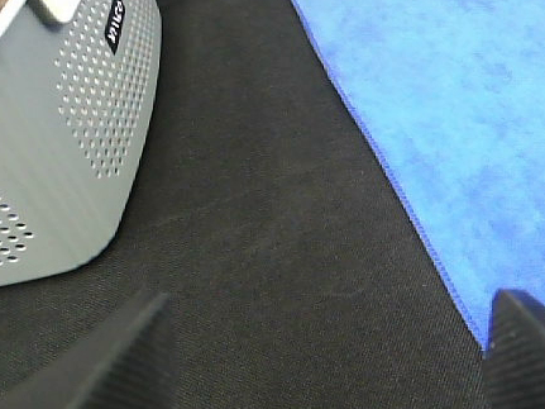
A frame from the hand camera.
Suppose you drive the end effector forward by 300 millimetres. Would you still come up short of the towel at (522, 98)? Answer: Yes
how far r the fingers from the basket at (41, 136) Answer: Approx. 306 millimetres
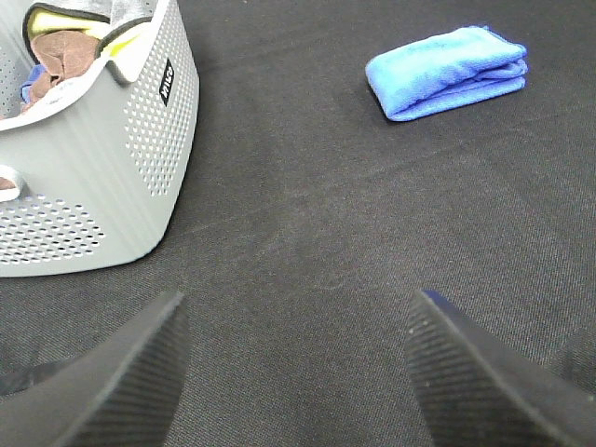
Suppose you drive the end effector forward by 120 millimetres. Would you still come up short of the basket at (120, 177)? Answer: Yes
